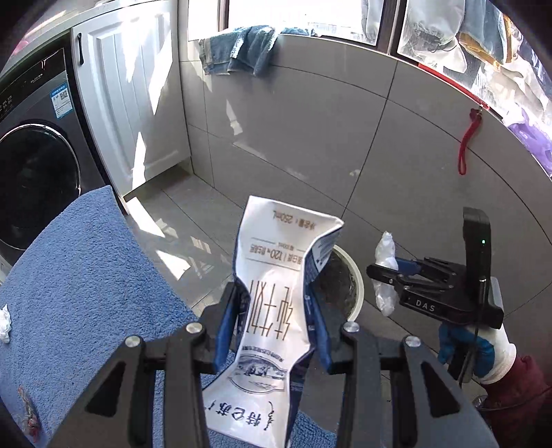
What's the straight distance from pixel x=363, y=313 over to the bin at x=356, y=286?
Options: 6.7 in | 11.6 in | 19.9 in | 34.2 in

11.6 in

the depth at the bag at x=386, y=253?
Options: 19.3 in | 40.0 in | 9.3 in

9.3 in

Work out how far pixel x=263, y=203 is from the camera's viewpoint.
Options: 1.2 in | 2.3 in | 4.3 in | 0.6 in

4.3 in

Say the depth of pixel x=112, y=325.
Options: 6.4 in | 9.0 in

6.4 in

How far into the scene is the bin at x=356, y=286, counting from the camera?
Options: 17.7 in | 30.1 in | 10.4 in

17.7 in

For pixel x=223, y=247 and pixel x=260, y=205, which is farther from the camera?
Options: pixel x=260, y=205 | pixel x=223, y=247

pixel x=223, y=247

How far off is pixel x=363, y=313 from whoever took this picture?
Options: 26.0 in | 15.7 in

26.0 in

